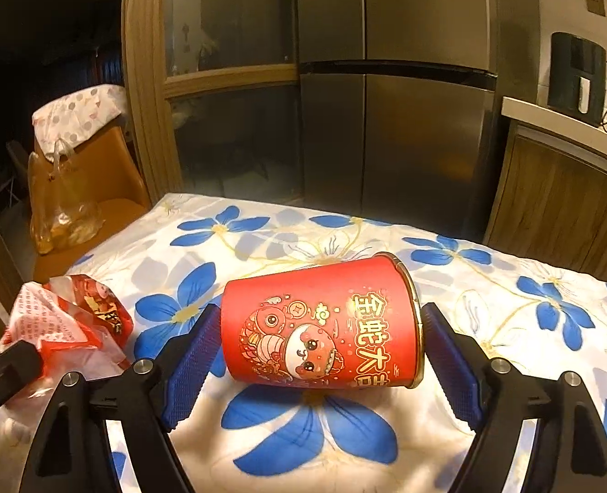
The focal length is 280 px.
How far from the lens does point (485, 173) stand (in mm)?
574

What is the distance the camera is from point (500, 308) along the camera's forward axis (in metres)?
0.182

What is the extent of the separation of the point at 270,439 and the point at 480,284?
0.662 feet

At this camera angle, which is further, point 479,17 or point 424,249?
point 479,17

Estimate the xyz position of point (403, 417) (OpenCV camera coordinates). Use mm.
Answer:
(53, 94, 127)

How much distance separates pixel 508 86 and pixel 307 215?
655 mm

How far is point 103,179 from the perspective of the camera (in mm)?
844

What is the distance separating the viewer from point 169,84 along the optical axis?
726mm

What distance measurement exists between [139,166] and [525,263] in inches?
40.29

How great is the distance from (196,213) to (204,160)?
70.0 centimetres

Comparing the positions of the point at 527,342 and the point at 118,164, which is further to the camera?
the point at 118,164

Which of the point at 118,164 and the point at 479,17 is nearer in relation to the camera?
the point at 479,17

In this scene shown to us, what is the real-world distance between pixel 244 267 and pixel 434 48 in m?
0.632

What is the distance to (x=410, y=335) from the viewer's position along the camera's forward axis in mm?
102

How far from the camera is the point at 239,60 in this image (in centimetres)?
85.3

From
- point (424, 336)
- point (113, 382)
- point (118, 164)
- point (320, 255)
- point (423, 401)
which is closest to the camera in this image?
point (113, 382)

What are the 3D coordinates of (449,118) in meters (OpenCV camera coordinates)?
(0.334, -0.295, 0.545)

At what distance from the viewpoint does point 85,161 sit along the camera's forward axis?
0.776 metres

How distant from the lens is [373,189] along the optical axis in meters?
0.846

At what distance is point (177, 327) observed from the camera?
0.184m

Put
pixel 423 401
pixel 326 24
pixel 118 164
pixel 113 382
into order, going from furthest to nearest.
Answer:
1. pixel 118 164
2. pixel 326 24
3. pixel 423 401
4. pixel 113 382

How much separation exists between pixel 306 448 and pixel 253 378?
0.050 meters

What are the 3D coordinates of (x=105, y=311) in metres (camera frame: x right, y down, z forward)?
(-0.112, 0.038, 0.128)
